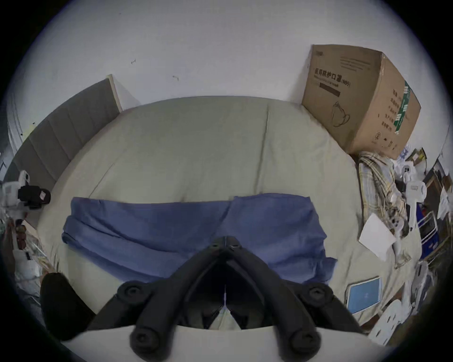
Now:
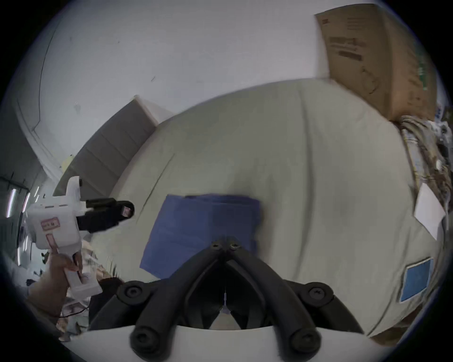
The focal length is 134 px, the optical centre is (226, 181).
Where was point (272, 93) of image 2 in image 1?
[240, 107]
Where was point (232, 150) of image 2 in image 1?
[184, 155]
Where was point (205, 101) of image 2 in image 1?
[174, 99]
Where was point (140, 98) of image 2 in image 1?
[113, 79]
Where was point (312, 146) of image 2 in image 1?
[264, 166]
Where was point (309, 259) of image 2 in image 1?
hidden
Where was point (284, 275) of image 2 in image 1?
hidden
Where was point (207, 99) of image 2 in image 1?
[176, 96]
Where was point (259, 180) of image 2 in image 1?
[204, 192]
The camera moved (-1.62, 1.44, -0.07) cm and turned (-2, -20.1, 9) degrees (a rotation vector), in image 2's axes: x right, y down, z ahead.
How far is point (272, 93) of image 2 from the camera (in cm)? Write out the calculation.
Match in image 1: (240, 107)
Lens distortion: too large to triangulate
Estimated depth: about 56.9 cm
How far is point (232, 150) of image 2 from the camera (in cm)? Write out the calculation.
Match in image 1: (184, 155)
Lens distortion: small
Corrected for the turn = (184, 155) rotated by (2, 20.1, -9) degrees = (228, 155)
Disparity in y = 155 - 150 = 5 px, too small to triangulate
Estimated depth: about 39.3 cm
